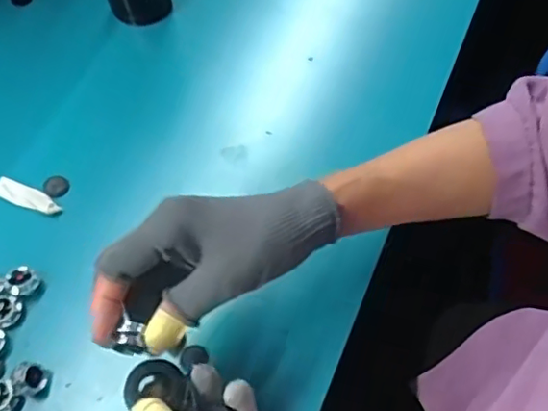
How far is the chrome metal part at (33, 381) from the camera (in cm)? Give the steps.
Opposite edges: (10, 380), (51, 380)
True size ≈ 3.1 cm
Size in pixels = 51 - 10 = 41 px
Focal length ≈ 580 px
Depth = focal length * true size / size in pixels = 580 * 3.1 / 41 = 43.9 cm
